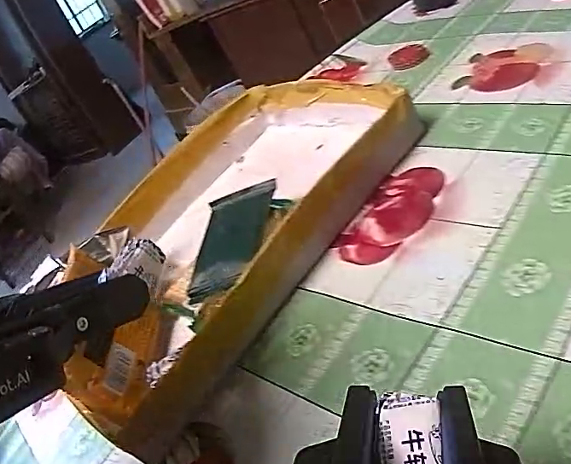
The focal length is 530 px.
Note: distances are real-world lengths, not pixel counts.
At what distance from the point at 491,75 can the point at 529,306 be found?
246 mm

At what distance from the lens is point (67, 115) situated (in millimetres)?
3738

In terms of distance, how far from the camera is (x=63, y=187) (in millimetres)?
3901

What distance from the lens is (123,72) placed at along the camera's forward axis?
12.933 feet

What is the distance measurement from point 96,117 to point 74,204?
2.271 feet

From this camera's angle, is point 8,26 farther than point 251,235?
Yes

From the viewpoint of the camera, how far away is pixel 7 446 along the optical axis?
0.34 meters

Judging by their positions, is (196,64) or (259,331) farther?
(196,64)

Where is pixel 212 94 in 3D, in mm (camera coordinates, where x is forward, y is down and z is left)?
(2197, -586, 329)

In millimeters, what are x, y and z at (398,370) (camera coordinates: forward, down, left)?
(224, 62, -49)

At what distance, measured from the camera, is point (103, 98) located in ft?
11.96

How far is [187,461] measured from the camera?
9.70 inches

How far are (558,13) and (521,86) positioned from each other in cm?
15.5

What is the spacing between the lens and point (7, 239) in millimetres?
3087

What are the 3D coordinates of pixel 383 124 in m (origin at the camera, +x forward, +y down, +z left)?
(0.329, -0.069, -0.061)

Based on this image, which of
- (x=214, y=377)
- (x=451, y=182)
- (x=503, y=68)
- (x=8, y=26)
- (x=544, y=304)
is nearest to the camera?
(x=544, y=304)

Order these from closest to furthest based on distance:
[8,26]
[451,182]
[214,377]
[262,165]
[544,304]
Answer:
1. [544,304]
2. [214,377]
3. [451,182]
4. [262,165]
5. [8,26]

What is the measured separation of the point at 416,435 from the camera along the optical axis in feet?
0.33

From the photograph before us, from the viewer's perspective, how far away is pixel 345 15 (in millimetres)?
1477

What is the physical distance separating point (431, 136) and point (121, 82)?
12.939 ft

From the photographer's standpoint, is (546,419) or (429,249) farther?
(429,249)

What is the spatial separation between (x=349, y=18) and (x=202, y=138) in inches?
47.05

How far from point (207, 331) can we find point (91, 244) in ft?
0.48
